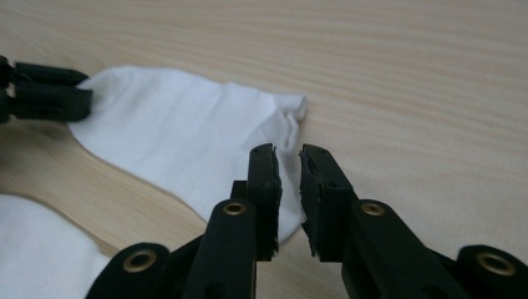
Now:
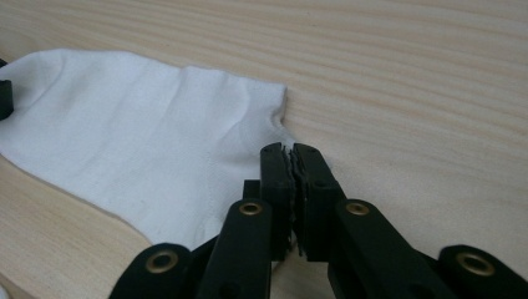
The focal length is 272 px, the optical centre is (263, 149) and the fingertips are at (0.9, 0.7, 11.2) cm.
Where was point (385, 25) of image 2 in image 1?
[383, 44]
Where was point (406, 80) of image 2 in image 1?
[399, 86]
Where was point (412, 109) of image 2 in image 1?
[404, 108]
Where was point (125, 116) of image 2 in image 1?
[176, 117]
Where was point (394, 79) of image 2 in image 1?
[389, 85]
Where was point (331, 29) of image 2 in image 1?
[339, 48]
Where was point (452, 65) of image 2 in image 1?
[437, 74]
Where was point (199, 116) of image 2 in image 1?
[235, 118]
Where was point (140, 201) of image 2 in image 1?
[188, 182]
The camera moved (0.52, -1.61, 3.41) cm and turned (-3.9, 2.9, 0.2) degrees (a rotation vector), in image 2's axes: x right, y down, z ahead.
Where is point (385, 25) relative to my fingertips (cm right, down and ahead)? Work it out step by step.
Match in image 1: (383, 44)
Lens distortion: small
Corrected for the turn = (383, 44) rotated by (3.9, -2.9, -0.2) degrees = (370, 24)
Disparity in x = 370 - 385 = -15 px
Pixels from centre = 370 - 263 = 107 px
Depth = (focal length * move right - pixels from centre * move ahead) / disparity = (272 * 0.52 - 107 * 3.41) / (-15) = (141.44 - 364.87) / (-15) = -223.43 / (-15) = 14.9 cm
Right of the camera = (x - centre x) * depth / focal length = (385 - 263) * 14.9 / 272 = 6.7 cm
Down from the camera = (y - centre y) * depth / focal length = (25 - 149) * 14.9 / 272 = -6.8 cm
Offset = (right, down, depth) - fingertips = (6.7, -6.8, 14.9) - (0.9, 0.7, 11.2) = (5.8, -7.5, 3.7) cm
If I closed now, would that point be between the fingertips? no
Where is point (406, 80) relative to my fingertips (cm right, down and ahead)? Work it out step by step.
Match in image 1: (399, 86)
Lens distortion: small
Corrected for the turn = (399, 86) rotated by (3.9, -2.9, -0.2) degrees = (384, 67)
Disparity in x = 384 - 406 = -22 px
Pixels from centre = 384 - 263 = 121 px
Depth = (focal length * move right - pixels from centre * move ahead) / disparity = (272 * 0.52 - 121 * 3.41) / (-22) = (141.44 - 412.61) / (-22) = -271.17 / (-22) = 12.3 cm
Right of the camera = (x - centre x) * depth / focal length = (406 - 263) * 12.3 / 272 = 6.5 cm
Down from the camera = (y - centre y) * depth / focal length = (80 - 149) * 12.3 / 272 = -3.1 cm
Offset = (right, down, depth) - fingertips = (6.5, -3.1, 12.3) - (0.9, 0.7, 11.2) = (5.6, -3.8, 1.1) cm
If I closed now, would that point be between the fingertips? no
